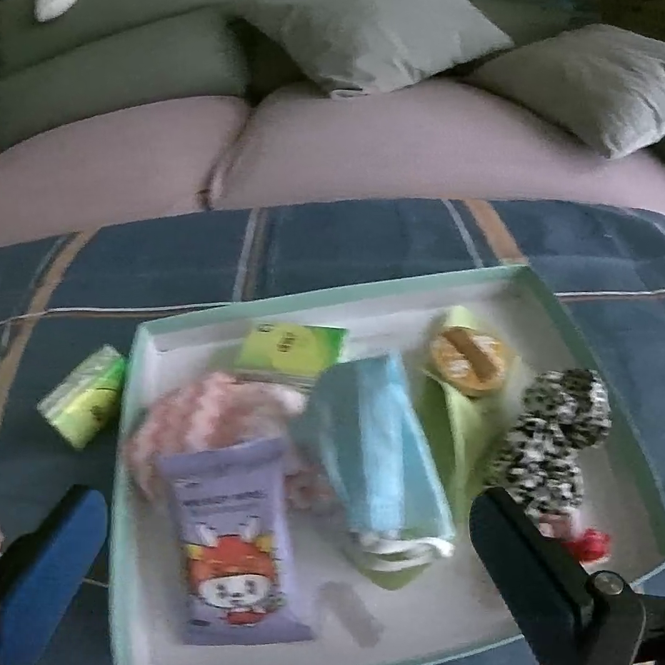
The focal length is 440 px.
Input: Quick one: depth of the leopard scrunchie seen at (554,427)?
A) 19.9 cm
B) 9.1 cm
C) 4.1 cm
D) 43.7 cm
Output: A)
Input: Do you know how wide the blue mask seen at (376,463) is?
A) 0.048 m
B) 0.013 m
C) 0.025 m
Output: A)
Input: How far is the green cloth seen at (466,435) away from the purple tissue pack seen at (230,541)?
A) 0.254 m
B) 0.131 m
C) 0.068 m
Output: B)
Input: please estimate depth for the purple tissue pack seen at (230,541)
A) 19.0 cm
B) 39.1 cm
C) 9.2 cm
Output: A)
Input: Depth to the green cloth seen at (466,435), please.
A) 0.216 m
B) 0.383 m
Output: A)
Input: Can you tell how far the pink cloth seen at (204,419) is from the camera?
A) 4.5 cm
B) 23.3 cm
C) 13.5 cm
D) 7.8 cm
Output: B)
